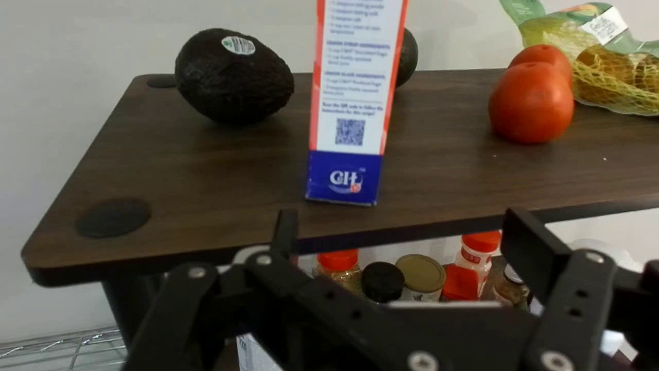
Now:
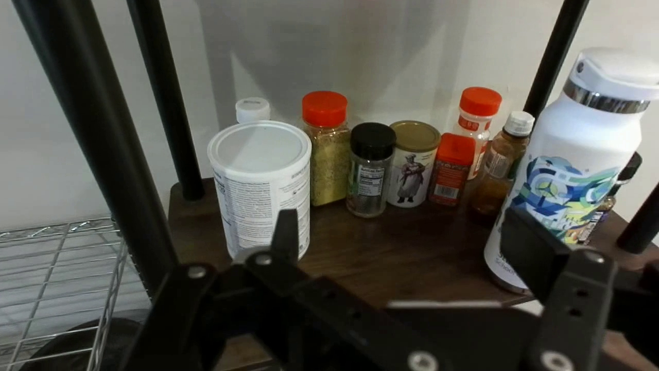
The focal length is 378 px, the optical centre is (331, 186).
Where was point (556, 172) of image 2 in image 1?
hidden
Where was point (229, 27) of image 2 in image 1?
hidden
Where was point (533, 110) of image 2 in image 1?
hidden
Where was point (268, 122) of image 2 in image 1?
hidden
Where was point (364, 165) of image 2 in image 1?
hidden
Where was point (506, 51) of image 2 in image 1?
hidden
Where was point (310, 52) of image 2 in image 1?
hidden
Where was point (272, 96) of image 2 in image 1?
hidden
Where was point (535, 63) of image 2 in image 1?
hidden
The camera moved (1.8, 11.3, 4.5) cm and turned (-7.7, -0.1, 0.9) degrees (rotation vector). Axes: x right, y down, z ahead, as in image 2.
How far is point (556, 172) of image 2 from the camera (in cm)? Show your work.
Match in image 1: hidden, so can't triangulate
Depth by eye ~ 32.3 cm
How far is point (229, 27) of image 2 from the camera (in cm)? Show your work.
Match in image 1: hidden, so can't triangulate
Depth by eye ~ 55.0 cm
